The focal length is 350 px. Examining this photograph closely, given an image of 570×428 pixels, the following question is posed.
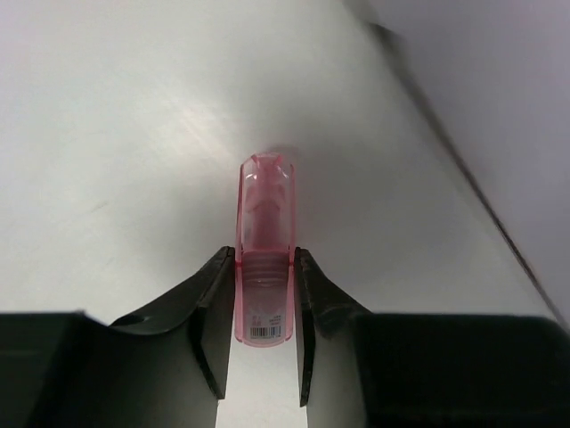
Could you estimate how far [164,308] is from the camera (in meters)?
0.083

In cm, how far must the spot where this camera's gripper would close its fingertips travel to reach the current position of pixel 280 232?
1.5

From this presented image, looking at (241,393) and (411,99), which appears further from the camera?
(241,393)

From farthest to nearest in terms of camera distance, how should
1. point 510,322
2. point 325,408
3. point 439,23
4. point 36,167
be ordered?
point 36,167
point 439,23
point 325,408
point 510,322

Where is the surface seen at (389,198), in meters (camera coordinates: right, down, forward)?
(0.049, -0.008, 0.154)

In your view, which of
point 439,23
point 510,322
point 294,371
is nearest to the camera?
point 510,322

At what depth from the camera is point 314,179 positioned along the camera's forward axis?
0.500 ft

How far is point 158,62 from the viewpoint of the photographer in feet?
0.457

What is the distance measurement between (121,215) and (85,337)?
0.132m

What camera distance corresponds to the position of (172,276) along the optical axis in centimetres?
17.0

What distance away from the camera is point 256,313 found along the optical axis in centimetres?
14.4

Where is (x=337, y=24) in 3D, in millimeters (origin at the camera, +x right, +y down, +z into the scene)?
(23, -74, 133)

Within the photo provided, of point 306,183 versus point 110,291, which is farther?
point 110,291

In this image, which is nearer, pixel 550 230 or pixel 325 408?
pixel 325 408

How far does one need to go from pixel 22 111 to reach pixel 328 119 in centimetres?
12.9

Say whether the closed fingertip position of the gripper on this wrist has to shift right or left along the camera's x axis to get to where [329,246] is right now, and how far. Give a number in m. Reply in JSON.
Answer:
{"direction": "right", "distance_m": 0.029}

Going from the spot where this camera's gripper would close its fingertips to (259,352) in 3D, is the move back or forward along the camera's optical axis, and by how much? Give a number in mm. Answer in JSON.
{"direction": "forward", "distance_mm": 33}

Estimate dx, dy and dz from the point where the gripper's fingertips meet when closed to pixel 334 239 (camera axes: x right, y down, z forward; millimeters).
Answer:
(31, -7, 11)

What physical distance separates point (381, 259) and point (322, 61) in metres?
0.091

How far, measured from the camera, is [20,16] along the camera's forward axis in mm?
136

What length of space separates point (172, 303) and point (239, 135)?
0.273 feet

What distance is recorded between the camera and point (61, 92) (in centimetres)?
14.4

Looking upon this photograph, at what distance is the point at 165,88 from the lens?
142 millimetres

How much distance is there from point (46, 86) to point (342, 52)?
0.400 ft

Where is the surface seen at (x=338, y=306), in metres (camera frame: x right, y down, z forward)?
(0.015, 0.021, 0.084)

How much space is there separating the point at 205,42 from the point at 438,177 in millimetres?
112

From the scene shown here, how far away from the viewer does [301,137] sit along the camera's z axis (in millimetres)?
147
